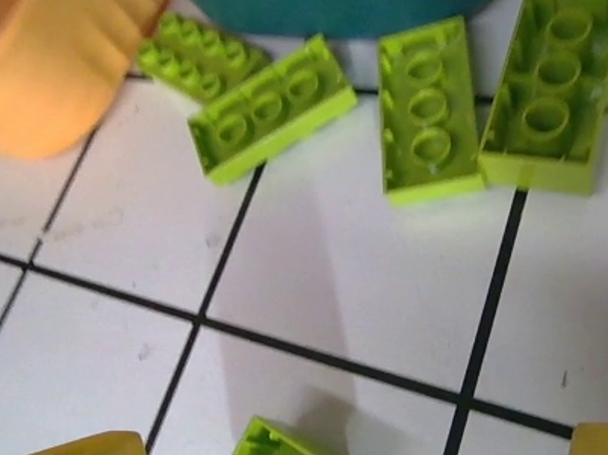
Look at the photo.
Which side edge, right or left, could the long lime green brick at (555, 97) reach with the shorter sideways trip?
right

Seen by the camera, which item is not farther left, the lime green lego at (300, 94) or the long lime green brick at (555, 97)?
the long lime green brick

